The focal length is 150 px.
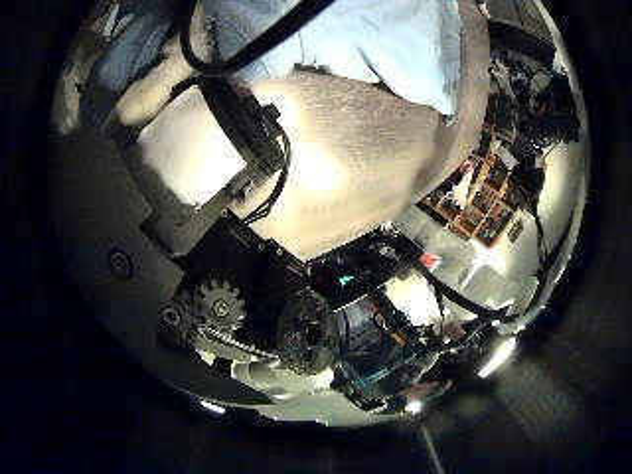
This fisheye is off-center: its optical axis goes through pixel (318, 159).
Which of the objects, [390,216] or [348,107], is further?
[390,216]

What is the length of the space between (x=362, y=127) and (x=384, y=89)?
0.050 m

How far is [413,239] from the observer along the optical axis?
363 millimetres

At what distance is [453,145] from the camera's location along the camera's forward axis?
314 millimetres

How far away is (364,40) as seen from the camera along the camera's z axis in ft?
0.356

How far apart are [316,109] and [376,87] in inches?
2.84

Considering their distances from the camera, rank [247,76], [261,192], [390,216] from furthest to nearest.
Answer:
[390,216] > [261,192] > [247,76]

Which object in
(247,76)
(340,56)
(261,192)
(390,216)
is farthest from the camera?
(390,216)

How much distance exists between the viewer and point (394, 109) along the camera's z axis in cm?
16.5

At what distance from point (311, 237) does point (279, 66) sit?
0.207 m

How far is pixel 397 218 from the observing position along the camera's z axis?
0.423 meters

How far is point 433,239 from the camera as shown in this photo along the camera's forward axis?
0.312 metres

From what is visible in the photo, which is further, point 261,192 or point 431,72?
point 431,72

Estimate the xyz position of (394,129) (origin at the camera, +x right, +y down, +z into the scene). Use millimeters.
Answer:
(98, -40, 179)

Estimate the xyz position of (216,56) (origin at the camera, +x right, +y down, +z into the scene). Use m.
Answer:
(-0.068, -0.069, 0.073)

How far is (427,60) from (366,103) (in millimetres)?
134

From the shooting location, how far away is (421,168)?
263mm

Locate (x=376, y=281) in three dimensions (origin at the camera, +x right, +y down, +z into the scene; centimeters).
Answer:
(17.1, 36.1, 34.5)

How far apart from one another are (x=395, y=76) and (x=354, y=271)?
1.720ft

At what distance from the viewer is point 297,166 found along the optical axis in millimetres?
141

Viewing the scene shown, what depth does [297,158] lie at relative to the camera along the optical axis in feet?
0.452

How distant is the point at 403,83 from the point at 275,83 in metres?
0.142
